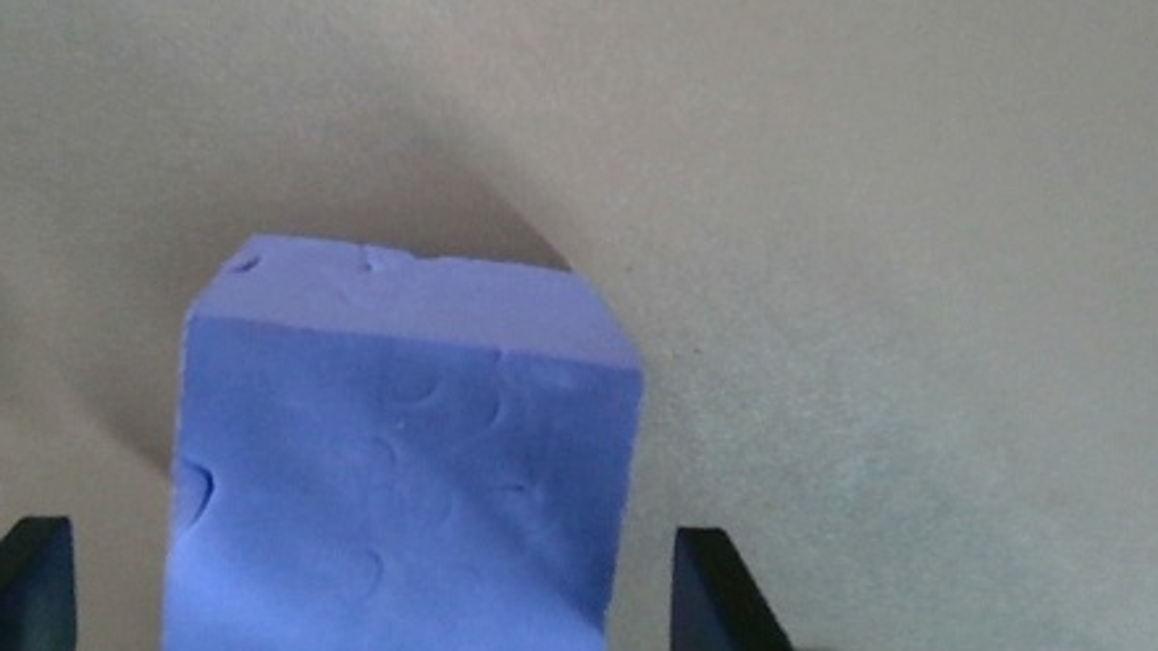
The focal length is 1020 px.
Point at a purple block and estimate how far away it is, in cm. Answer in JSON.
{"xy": [405, 450], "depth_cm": 13.3}
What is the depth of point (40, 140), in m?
0.183
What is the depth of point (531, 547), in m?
0.135
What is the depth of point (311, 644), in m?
0.136
